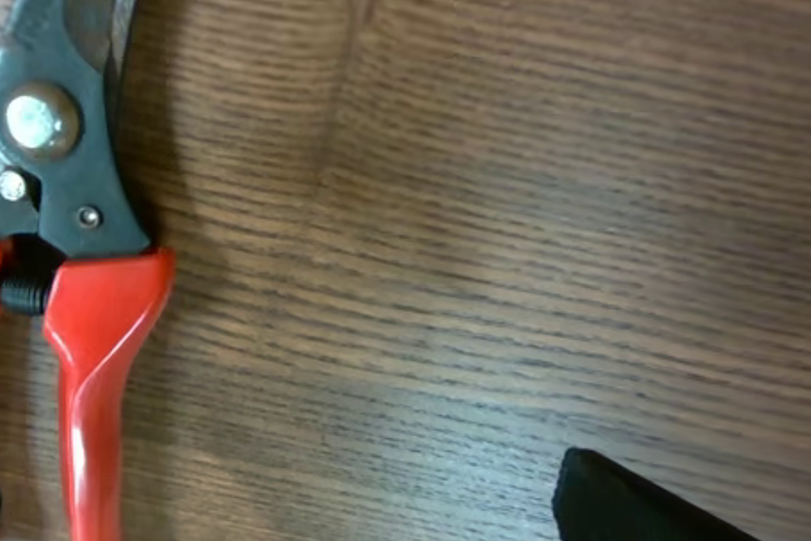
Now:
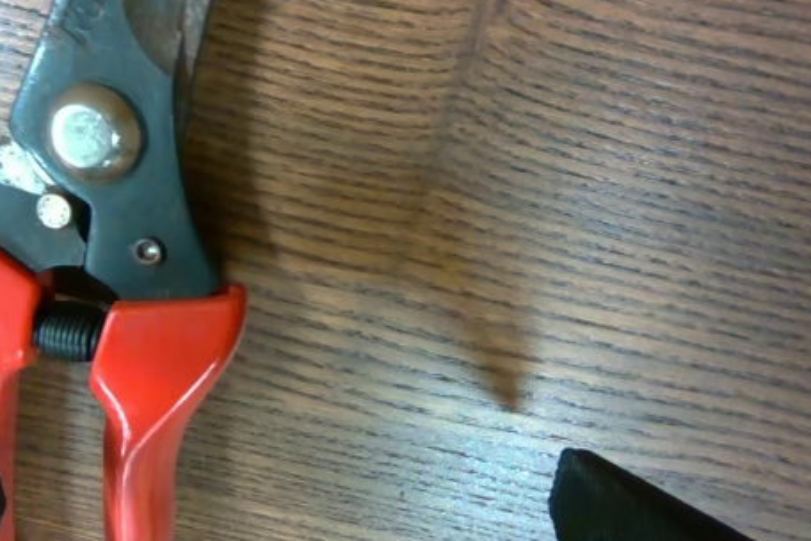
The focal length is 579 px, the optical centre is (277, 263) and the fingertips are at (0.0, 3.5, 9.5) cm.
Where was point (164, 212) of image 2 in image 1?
[100, 184]
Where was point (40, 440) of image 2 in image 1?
[6, 397]
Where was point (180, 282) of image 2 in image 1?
[116, 242]
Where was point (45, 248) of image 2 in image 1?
[5, 218]
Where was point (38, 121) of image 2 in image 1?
out of view
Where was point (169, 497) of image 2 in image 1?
[115, 438]
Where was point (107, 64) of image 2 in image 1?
[51, 65]
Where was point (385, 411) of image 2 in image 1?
[302, 362]
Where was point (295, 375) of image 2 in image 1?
[223, 330]
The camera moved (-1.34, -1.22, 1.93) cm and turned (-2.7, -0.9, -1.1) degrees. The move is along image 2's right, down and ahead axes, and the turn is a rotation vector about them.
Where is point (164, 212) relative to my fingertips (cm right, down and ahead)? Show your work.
Match in image 1: (100, 184)
Lens distortion: small
Without the rotation = (100, 184) rotated by (2.7, 0.9, 1.1) degrees = (110, 153)
Disparity in y = 153 − 212 = -59 px
Pixels from centre = 153 − 263 = -110 px
Depth = (focal length × move down − pixels from centre × move ahead) ÷ disparity = (579 × (-1.22) − (-110) × 1.93) ÷ (-59) = (-706.38 − (-212.3)) ÷ (-59) = -494.08 ÷ (-59) = 8.4 cm
Right of the camera = (x − centre x) × depth ÷ focal length = (164 − 277) × 8.4 ÷ 579 = -1.6 cm
Down from the camera = (y − centre y) × depth ÷ focal length = (212 − 263) × 8.4 ÷ 579 = -0.7 cm
Offset = (right, down, depth) − fingertips = (-1.6, -0.7, 8.4) − (0.0, 3.5, 9.5) = (-1.6, -4.2, -1.1) cm
Is that point where the fingertips would close? no
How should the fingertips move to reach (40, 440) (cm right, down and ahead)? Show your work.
Match in image 1: (6, 397)
Lens distortion: small
Without the rotation = (6, 397) rotated by (2.7, 0.9, 1.1) degrees = (17, 363)
Disparity in y = 363 − 440 = -77 px
Pixels from centre = 363 − 263 = 100 px
Depth = (focal length × move down − pixels from centre × move ahead) ÷ disparity = (579 × (-1.22) − 100 × 1.93) ÷ (-77) = (-706.38 − 193) ÷ (-77) = -899.38 ÷ (-77) = 11.7 cm
Right of the camera = (x − centre x) × depth ÷ focal length = (40 − 277) × 11.7 ÷ 579 = -4.8 cm
Down from the camera = (y − centre y) × depth ÷ focal length = (440 − 263) × 11.7 ÷ 579 = 3.6 cm
Offset = (right, down, depth) − fingertips = (-4.8, 3.6, 11.7) − (0.0, 3.5, 9.5) = (-4.8, 0.1, 2.2) cm
Is that point where the fingertips would close? no
